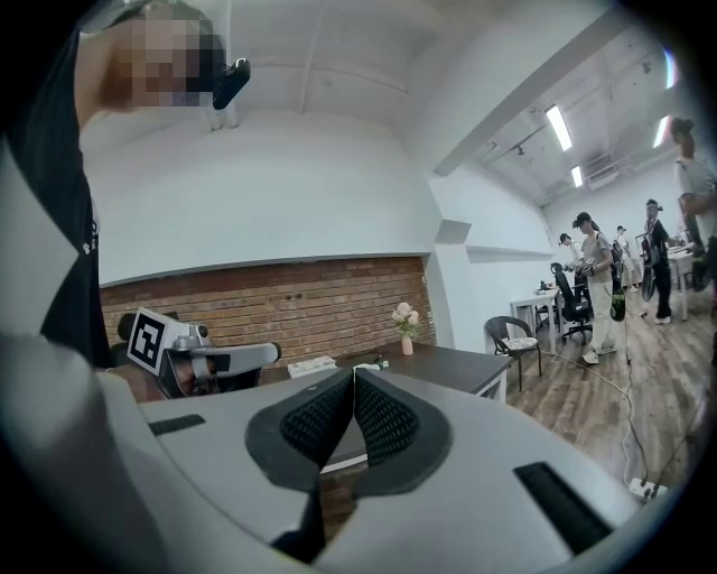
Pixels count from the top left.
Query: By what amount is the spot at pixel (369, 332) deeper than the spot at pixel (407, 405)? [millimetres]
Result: Approx. 1121mm
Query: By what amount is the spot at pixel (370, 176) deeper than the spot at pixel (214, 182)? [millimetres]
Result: Approx. 423mm
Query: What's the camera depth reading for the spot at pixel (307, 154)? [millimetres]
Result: Approx. 1147mm
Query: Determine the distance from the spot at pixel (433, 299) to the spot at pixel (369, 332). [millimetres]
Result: Approx. 631mm
